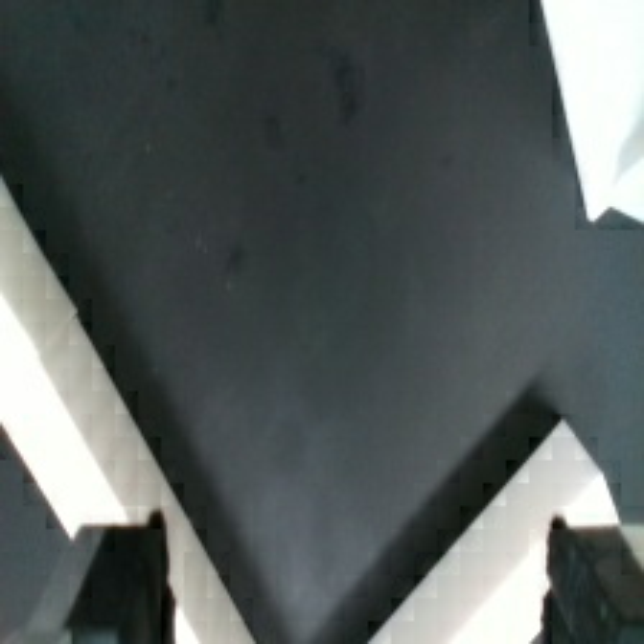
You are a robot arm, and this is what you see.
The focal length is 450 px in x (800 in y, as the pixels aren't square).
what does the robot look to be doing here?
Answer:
Possibly positioning over white pieces, unclear
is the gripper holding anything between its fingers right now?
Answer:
No, there's nothing held between the fingers.
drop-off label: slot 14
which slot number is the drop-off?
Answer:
slot 14
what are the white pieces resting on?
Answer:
The white pieces are on a dark, flat surface.
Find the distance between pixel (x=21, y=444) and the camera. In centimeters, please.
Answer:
17.0 centimeters
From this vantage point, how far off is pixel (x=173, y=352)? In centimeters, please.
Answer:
19.5 centimeters
